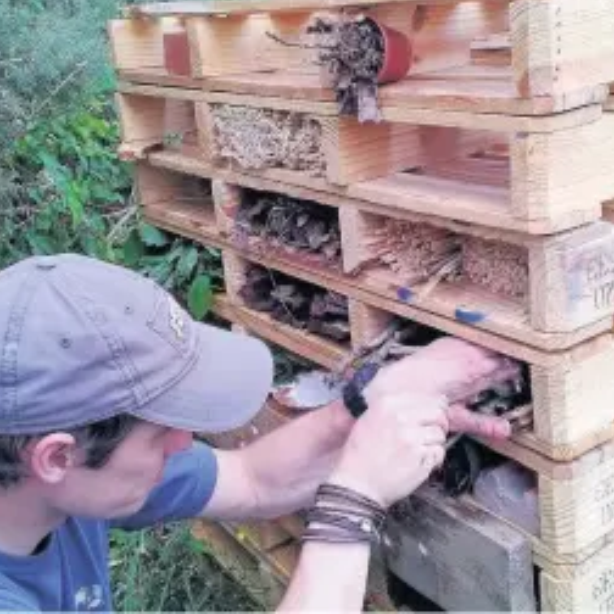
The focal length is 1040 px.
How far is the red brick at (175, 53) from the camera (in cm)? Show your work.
Edge pixels: (175, 31), (177, 75)
True size ≈ 12.8 cm
Size in the image = √((177 − 175)² + (75 − 31)²) = 44 px
Distance = focal length × true size / size in the image = 1040 × 12.8 / 44 = 302.5 cm
